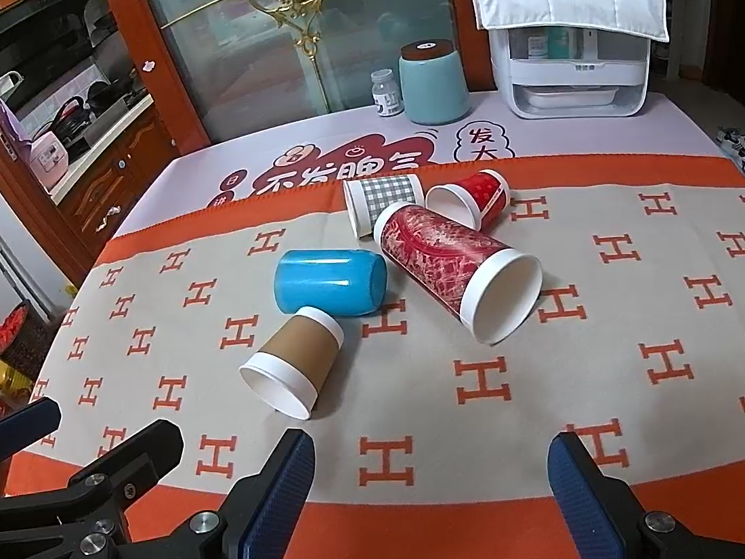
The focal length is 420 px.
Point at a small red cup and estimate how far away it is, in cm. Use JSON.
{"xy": [474, 202], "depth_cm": 44.7}
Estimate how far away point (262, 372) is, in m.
0.339
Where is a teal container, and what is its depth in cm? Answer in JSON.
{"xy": [429, 68], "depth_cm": 59.6}
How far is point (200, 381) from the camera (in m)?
0.437
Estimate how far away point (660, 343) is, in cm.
37.6
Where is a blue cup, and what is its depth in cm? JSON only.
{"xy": [335, 282], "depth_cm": 41.3}
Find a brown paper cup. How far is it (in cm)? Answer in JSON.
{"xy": [290, 367], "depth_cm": 35.1}
